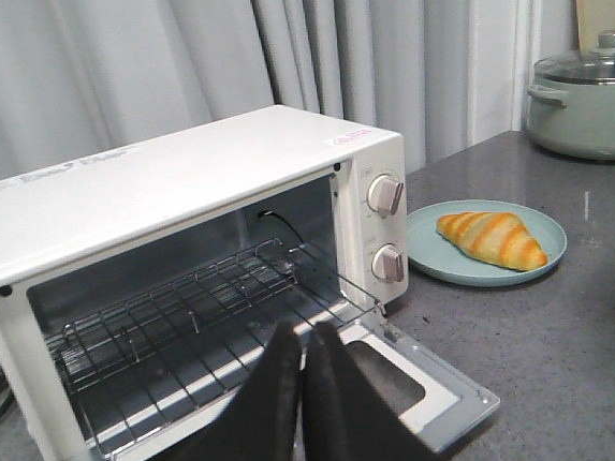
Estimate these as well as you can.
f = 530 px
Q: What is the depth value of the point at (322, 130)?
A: 509 mm.
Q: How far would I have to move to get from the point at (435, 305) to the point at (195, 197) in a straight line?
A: 315 mm.
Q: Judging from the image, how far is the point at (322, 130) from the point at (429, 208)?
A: 290 mm.
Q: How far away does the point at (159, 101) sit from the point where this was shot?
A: 626 mm.
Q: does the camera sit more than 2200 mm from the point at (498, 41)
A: No.
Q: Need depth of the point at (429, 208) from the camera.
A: 744 mm.
